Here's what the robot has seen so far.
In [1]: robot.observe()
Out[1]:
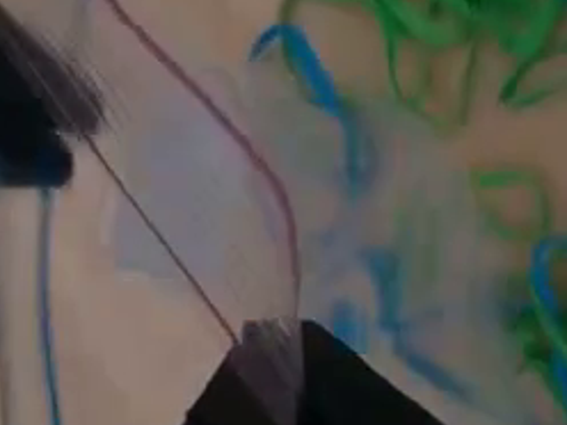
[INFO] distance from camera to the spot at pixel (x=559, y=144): 254mm
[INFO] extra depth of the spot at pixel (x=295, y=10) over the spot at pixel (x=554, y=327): 47mm
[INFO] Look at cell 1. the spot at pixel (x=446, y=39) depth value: 267mm
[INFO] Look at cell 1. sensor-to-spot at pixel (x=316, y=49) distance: 294mm
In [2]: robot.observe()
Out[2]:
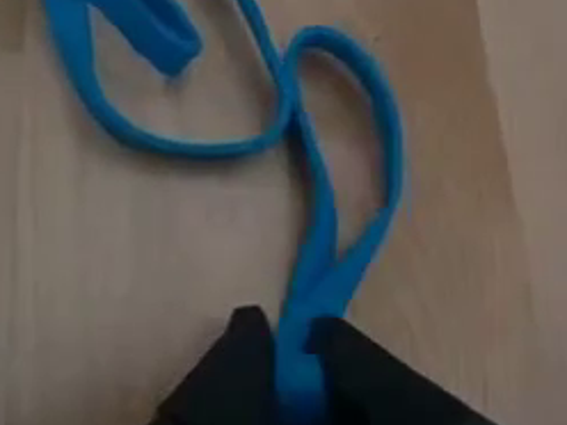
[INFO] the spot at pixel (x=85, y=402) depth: 99mm
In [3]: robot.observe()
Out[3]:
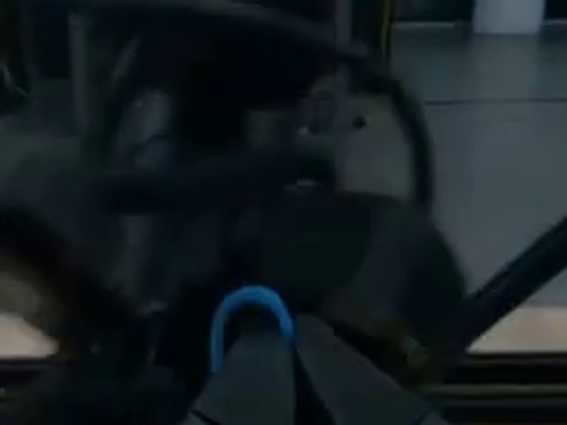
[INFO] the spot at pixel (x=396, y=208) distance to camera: 198mm
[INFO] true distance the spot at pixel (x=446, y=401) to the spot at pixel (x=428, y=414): 511mm
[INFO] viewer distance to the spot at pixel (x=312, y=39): 203mm
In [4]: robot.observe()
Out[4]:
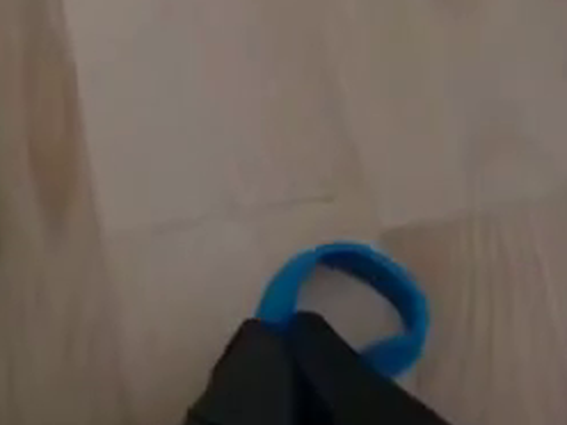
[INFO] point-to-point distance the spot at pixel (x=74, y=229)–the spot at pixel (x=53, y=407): 22mm
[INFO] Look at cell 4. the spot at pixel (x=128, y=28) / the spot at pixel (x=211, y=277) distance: 36mm
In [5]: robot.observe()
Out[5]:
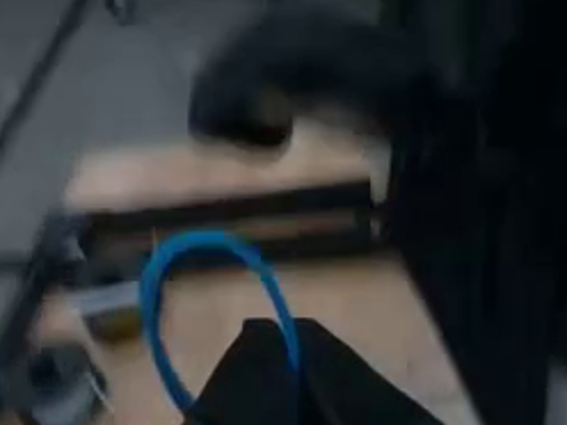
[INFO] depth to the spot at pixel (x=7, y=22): 2890mm
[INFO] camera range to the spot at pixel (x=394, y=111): 184mm
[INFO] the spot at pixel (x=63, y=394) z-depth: 491mm
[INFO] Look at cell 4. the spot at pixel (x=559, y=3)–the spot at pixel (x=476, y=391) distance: 54mm
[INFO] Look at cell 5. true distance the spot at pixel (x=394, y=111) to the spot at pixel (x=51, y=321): 460mm
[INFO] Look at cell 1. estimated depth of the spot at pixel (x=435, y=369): 281mm
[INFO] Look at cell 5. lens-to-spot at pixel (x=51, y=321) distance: 577mm
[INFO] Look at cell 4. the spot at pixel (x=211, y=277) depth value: 92mm
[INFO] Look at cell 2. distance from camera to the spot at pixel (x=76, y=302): 103mm
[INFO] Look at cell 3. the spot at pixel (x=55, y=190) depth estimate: 148mm
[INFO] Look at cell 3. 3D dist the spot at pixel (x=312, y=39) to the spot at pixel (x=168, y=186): 56mm
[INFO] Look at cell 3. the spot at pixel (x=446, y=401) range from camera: 561mm
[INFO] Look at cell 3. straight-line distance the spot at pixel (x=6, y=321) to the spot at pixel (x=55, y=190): 598mm
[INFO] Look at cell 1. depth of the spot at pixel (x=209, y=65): 320mm
